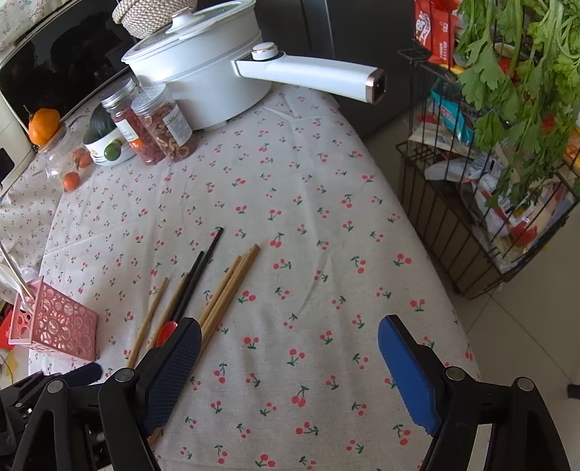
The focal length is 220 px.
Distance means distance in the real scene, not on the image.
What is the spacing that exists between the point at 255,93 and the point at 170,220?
242 mm

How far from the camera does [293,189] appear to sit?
308 mm

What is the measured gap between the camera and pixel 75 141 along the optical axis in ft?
1.305

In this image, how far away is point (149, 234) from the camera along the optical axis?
320mm

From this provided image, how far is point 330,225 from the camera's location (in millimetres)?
272

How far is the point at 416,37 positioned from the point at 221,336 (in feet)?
1.421

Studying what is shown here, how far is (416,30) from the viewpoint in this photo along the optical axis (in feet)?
0.791

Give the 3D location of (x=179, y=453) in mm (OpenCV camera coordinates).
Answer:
(-104, 195, 176)

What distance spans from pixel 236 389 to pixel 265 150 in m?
0.296

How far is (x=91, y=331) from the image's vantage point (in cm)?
25.2

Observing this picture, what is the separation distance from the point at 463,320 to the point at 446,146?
359mm

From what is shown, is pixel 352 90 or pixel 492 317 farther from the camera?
pixel 492 317

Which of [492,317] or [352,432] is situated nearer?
[352,432]

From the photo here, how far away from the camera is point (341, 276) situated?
24.1cm

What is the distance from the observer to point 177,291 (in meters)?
0.265

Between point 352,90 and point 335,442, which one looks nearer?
point 335,442

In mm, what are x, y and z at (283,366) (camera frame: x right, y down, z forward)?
(-6, 103, 210)

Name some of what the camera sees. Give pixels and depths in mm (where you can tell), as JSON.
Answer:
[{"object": "white electric pot", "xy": [202, 69], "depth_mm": 301}, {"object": "black wire rack", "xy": [483, 202]}, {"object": "chopsticks", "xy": [228, 289], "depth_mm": 253}, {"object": "holder", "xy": [53, 323]}]
